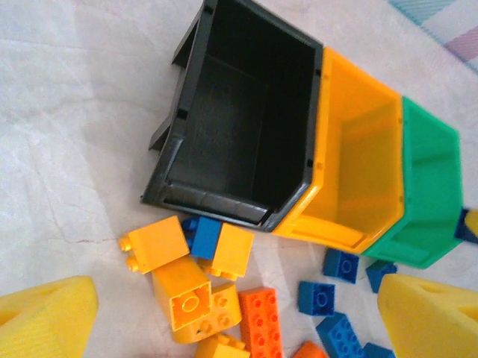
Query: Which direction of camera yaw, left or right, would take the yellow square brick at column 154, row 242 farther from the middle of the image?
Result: right
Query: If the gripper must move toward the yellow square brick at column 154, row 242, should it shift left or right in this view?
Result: left
